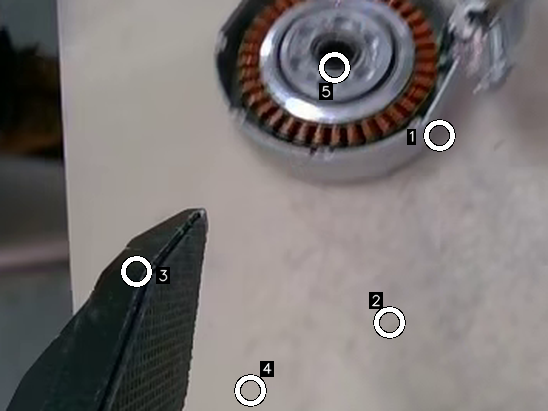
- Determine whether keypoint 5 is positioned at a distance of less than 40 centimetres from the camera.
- Yes
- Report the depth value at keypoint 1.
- About 22.2 centimetres from the camera.
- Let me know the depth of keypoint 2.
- The depth is 19.8 centimetres.
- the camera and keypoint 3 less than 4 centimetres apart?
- No
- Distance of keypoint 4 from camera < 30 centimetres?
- Yes
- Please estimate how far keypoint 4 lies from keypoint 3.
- It comes to 12.3 centimetres.
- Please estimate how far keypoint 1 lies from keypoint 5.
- I'd say 4.7 centimetres.
